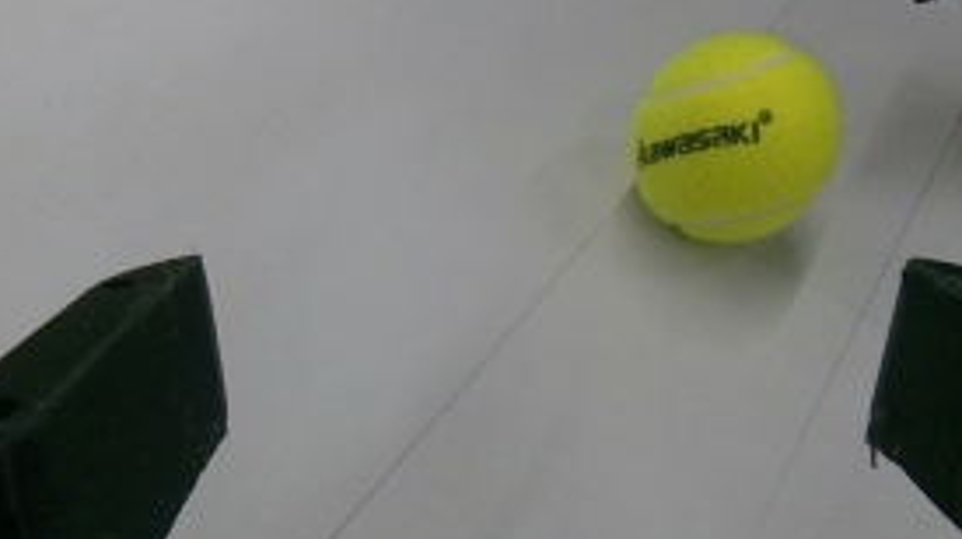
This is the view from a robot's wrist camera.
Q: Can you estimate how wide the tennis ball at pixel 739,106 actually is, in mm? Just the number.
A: 61
